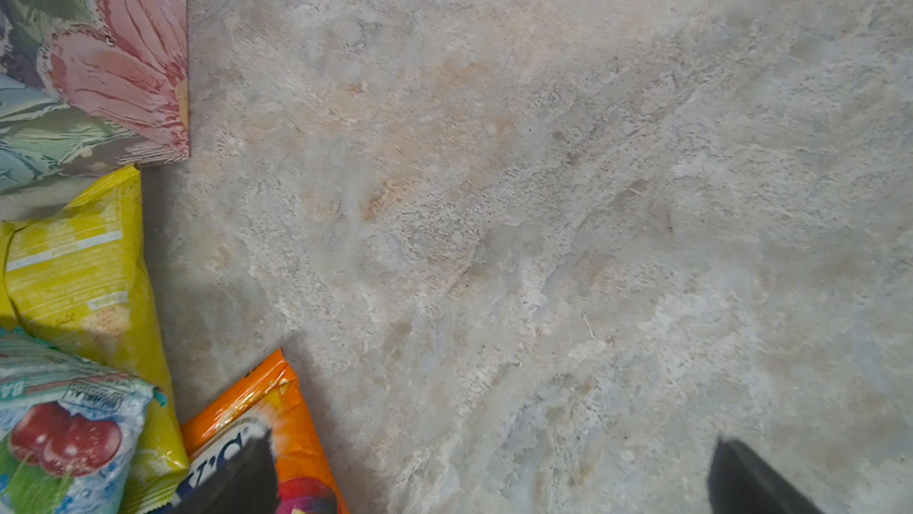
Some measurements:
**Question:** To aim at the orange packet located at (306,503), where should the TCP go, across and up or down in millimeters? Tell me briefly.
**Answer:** Roughly 74 millimetres to the left and 96 millimetres down.

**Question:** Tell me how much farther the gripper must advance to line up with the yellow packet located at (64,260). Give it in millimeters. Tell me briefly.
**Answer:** Roughly 112 millimetres.

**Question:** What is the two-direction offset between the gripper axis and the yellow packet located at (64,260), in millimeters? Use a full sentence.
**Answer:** The gripper should go 188 millimetres to the left and 26 millimetres down.

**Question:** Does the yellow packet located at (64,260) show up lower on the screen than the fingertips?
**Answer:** No.

